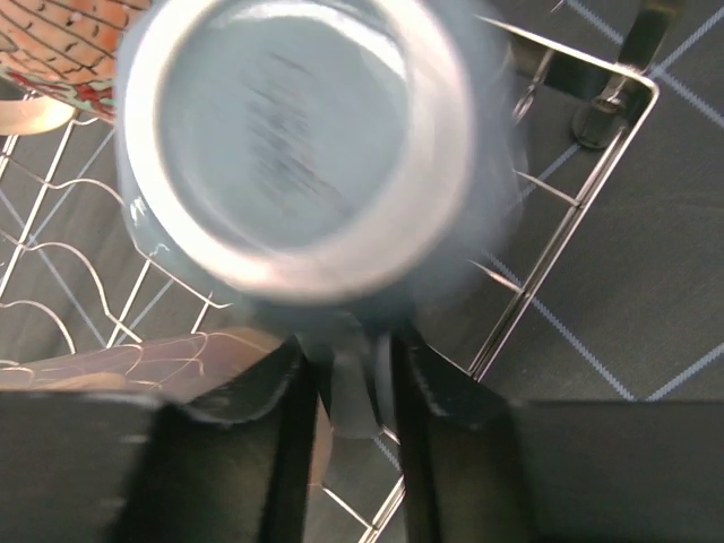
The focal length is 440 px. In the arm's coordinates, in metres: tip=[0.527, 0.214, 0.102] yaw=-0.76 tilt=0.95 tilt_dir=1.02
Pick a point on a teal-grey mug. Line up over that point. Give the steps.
Teal-grey mug: pixel (294, 136)
Spot straight below the gripper: (403, 314)
Error right in the image ~ 0.004 m
Error up in the image ~ 0.044 m
Image right, in the arm's axes = (cos(yaw), sin(yaw)) = (cos(-0.76), sin(-0.76)) = (0.725, -0.689)
Image up, in the arm's axes = (-sin(yaw), cos(yaw)) = (0.689, 0.725)
Move = error right * image right + error up * image up = 0.004 * (0.725, -0.689) + 0.044 * (0.689, 0.725) = (0.033, 0.029) m
Target = tip + move = (0.527, 0.214) + (0.033, 0.029) = (0.560, 0.243) m
Distance to move = sqrt(0.033**2 + 0.029**2) = 0.044 m
Already lined up (within 0.02 m)? 0.044 >= 0.02, so no
